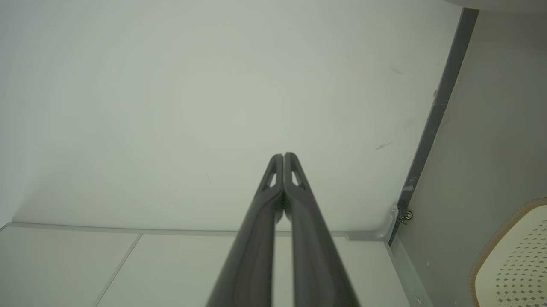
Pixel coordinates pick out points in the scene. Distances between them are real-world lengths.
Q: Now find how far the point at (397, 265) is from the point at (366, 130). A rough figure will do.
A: 62 cm
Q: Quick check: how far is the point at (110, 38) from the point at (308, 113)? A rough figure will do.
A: 65 cm
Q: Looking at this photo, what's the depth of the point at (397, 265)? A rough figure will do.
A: 90 cm
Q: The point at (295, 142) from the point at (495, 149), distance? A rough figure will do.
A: 56 cm
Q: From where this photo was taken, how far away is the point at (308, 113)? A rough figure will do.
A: 73 cm
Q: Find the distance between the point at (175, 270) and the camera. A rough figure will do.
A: 88 cm
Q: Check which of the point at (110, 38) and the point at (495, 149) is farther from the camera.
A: The point at (110, 38)
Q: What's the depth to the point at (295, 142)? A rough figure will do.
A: 80 cm
